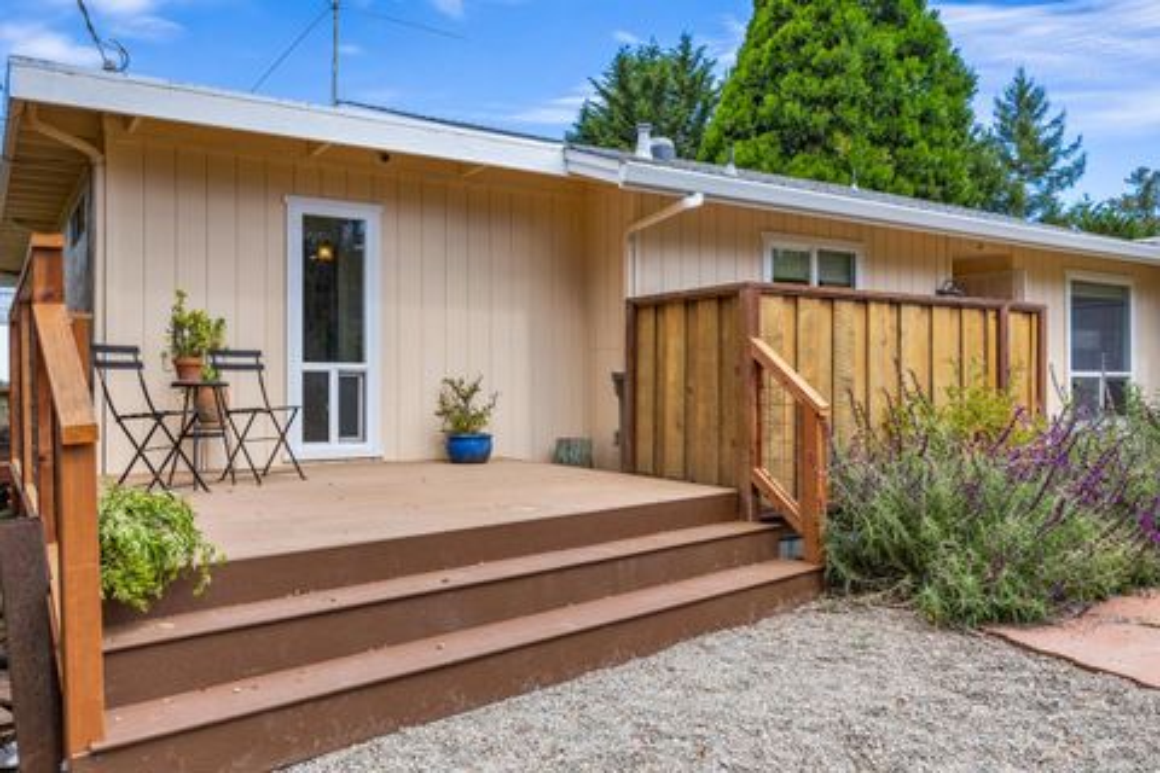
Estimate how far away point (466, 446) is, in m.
6.086
